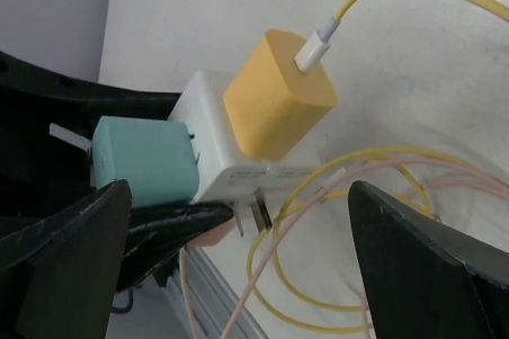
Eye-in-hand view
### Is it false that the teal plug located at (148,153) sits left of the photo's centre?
no

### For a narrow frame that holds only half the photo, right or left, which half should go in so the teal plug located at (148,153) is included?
left

